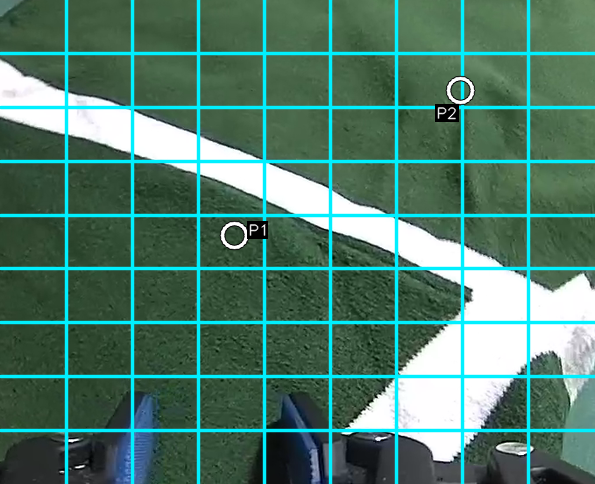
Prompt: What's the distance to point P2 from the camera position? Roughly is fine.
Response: Approx. 0.25 m.

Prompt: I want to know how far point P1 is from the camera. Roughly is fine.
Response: Approx. 0.20 m.

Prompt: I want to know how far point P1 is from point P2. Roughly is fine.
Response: Approx. 0.11 m.

